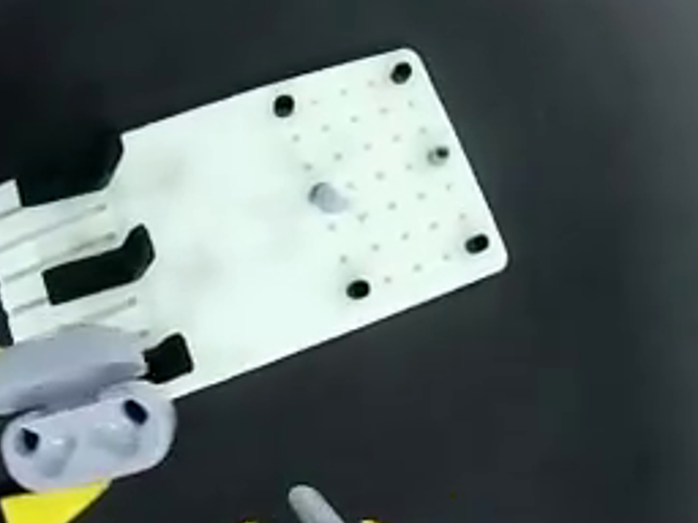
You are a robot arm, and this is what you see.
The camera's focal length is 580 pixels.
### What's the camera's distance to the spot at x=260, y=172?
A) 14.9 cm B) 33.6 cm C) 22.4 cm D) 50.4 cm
B) 33.6 cm

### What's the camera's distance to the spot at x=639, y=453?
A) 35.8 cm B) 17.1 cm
A) 35.8 cm

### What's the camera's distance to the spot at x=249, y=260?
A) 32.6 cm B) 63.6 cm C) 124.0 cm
A) 32.6 cm

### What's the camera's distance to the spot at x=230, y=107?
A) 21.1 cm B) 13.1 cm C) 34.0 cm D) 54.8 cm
C) 34.0 cm

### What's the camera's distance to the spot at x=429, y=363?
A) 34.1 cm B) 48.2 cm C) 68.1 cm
A) 34.1 cm

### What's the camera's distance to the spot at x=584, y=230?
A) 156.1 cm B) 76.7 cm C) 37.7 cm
C) 37.7 cm

